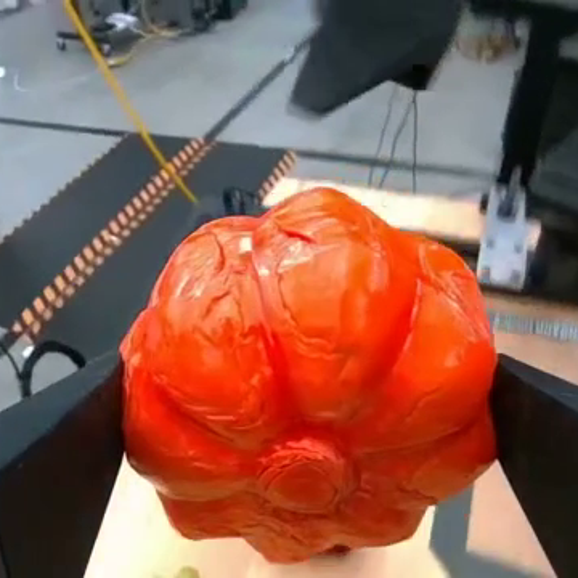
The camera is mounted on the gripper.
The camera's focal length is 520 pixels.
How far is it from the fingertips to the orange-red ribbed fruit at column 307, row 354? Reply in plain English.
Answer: The separation between the fingertips and the orange-red ribbed fruit at column 307, row 354 measures 0.032 m.
